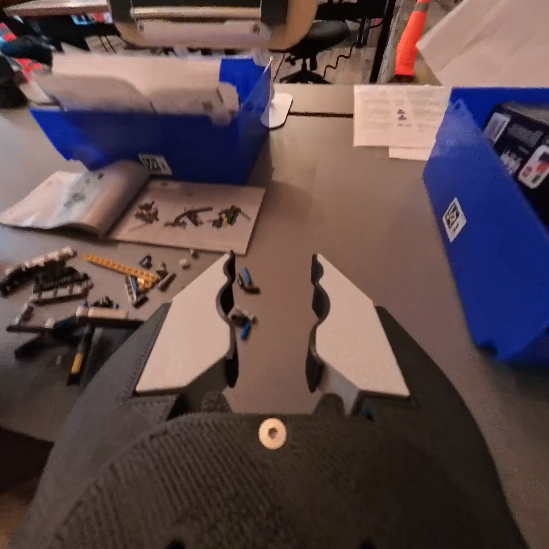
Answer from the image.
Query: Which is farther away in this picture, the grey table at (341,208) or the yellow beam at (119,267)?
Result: The grey table is more distant.
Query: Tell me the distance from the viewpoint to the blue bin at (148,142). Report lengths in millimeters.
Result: The depth is 307 millimeters.
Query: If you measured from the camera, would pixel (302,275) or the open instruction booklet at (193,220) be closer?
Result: Going with pixel (302,275).
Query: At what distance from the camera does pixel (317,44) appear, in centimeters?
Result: Pixel (317,44) sits about 172.7 centimeters away.
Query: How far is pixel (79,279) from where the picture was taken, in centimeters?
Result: Estimated at 25.8 centimeters.
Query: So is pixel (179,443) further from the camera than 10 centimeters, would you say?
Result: No
